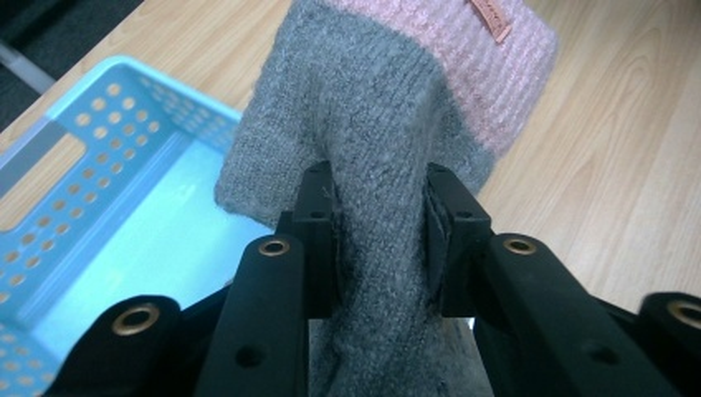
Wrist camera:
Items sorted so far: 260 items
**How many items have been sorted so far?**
260 items

**Which lies at the greater depth: the surface at (147, 270) or the grey-and-pink sock at (389, 124)? Reply in plain English.**
Of the two, the surface at (147, 270) and the grey-and-pink sock at (389, 124), the farther is the surface at (147, 270).

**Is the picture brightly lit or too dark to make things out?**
Brightly lit

**Estimate depth: the surface at (42, 131). Reply in plain English.**
The surface at (42, 131) has a depth from the camera of 24.2 centimeters.

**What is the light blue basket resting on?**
A wood-grain surface

**Can you tell how far the surface at (90, 255) is from the camera? Reply in plain English.**
In this image, the depth of the surface at (90, 255) is roughly 28.8 centimeters.

**How far is the surface at (630, 202) from where the picture was taken? Reply in plain English.**
The camera's distance to the surface at (630, 202) comes out to 26.2 centimeters.

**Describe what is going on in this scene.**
A black two-jaw gripper is holding a knitted item that is grey with a pink ribbed section and a small pinkish tag. A light blue plastic basket with round holes in its side sits to the left. Both are seen against a light wood-grain surface.

